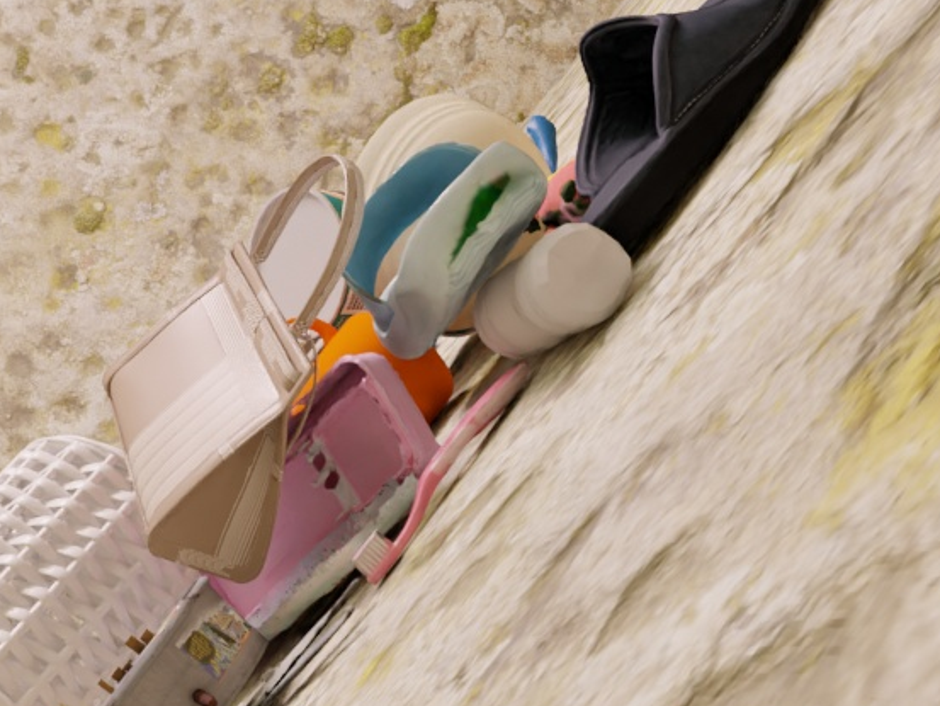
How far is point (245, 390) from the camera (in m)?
0.772
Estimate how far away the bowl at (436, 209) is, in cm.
95.7
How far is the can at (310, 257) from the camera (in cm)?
103.7
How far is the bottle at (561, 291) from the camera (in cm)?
71.4
